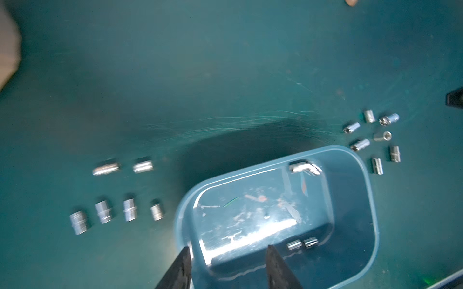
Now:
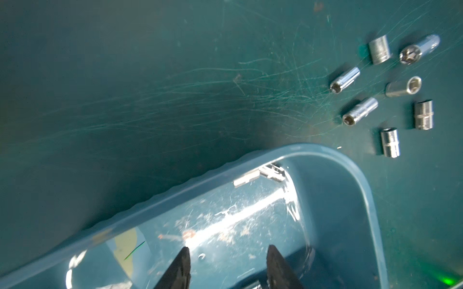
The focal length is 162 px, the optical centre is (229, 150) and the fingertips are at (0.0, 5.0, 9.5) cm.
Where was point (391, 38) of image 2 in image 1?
[375, 111]
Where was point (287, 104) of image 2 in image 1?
[321, 134]
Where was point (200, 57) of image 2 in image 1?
[281, 105]
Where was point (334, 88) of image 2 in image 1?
[346, 131]
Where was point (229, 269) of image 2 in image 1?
[281, 228]
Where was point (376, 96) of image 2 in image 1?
[368, 139]
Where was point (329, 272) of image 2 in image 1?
[344, 240]
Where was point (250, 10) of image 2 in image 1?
[307, 89]
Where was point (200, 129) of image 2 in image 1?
[277, 139]
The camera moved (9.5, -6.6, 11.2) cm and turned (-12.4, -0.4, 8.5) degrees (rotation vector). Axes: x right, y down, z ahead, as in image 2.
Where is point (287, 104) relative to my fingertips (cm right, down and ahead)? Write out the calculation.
Same point in image 1: (321, 134)
Lens distortion: small
Without the rotation = (321, 134) rotated by (12.4, 0.4, -8.5) degrees = (321, 83)
Shift in x = 321 − 287 = 34 px
Pixels from centre = 321 − 229 = 92 px
Depth = (focal length × move right − pixels from centre × move ahead) / shift = (162 × 9.5 − 92 × 11.2) / 34 = (1539 − 1030.4) / 34 = 508.6 / 34 = 15.0 cm
Right of the camera ≈ 5.4 cm
Down from the camera ≈ -4.1 cm
From the fingertips = (right, down, depth) − fingertips = (5.4, -4.1, 15.0) − (0.0, 5.0, 9.5) = (5.4, -9.1, 5.5) cm
Between the fingers? no
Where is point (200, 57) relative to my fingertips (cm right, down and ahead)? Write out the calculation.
Same point in image 1: (281, 105)
Lens distortion: small
Without the rotation = (281, 105) rotated by (12.4, 0.4, -8.5) degrees = (277, 56)
Shift in x = 277 − 200 = 77 px
Pixels from centre = 277 − 229 = 48 px
Depth = (focal length × move right − pixels from centre × move ahead) / shift = (162 × 9.5 − 48 × 11.2) / 77 = (1539 − 537.6) / 77 = 1001.4 / 77 = 13.0 cm
Right of the camera ≈ -2.3 cm
Down from the camera ≈ -7.1 cm
From the fingertips = (right, down, depth) − fingertips = (-2.3, -7.1, 13.0) − (0.0, 5.0, 9.5) = (-2.3, -12.1, 3.5) cm
Between the fingers? no
